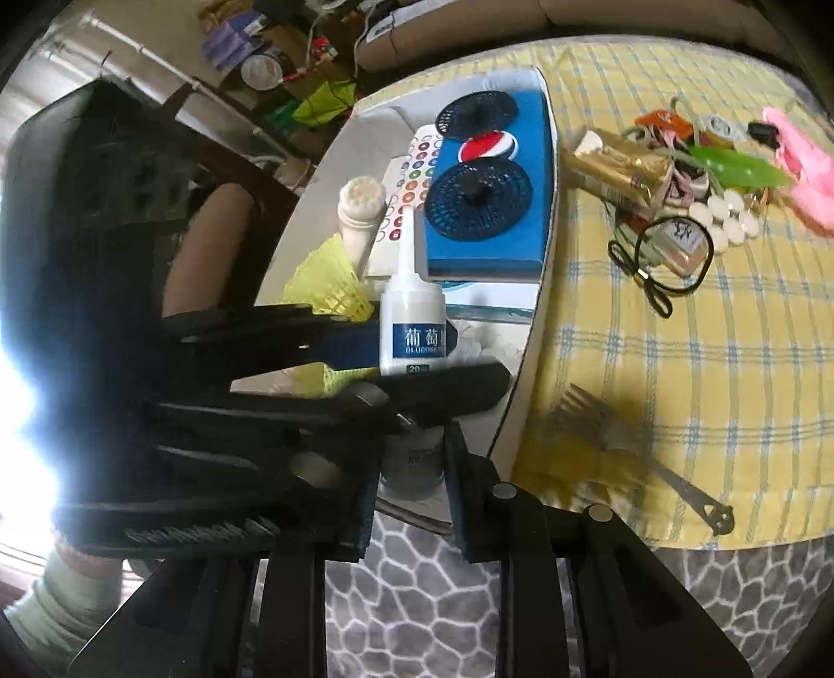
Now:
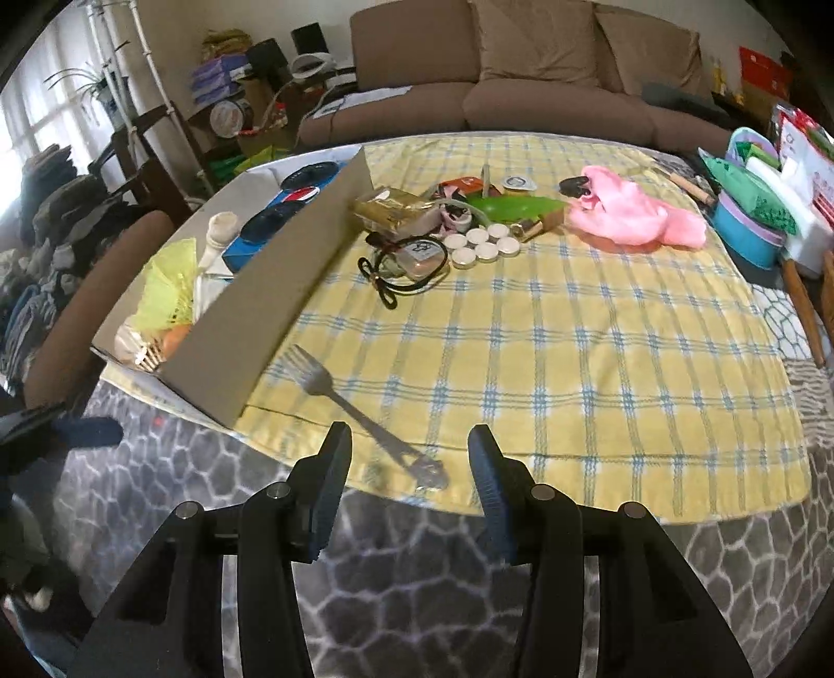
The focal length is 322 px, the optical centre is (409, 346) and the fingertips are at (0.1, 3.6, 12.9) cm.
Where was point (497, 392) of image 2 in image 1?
[771, 427]
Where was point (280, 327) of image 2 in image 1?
[540, 360]
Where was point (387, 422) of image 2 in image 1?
[693, 476]
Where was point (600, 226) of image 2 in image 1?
[813, 204]
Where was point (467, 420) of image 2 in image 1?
[751, 462]
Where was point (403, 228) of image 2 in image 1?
[653, 198]
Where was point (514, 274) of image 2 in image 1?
[763, 267]
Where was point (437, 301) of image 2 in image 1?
[708, 307]
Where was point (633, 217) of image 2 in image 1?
out of view
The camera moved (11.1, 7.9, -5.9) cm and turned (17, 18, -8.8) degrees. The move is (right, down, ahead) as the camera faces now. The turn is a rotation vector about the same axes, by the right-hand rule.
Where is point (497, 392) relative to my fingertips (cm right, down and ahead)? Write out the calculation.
In image 1: (771, 427)
Lens distortion: too large to triangulate
Depth ≈ 17.9 cm
Right of the camera ≈ 5.1 cm
Down from the camera ≈ 2.7 cm
Offset = (right, down, depth) - fingertips = (5.1, 2.7, 17.9) - (0.1, 3.6, 12.9) = (5.0, -0.9, 5.0) cm
Between the fingers? no
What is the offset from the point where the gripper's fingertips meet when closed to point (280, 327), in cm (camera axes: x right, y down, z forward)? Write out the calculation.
In image 1: (540, 360)
Lens distortion: too large to triangulate
Depth ≈ 23.0 cm
Right of the camera ≈ -9.8 cm
Down from the camera ≈ -1.4 cm
Offset = (right, down, depth) - fingertips = (-9.8, -1.4, 23.0) - (0.1, 3.6, 12.9) = (-9.9, -5.0, 10.1) cm
Between the fingers? no
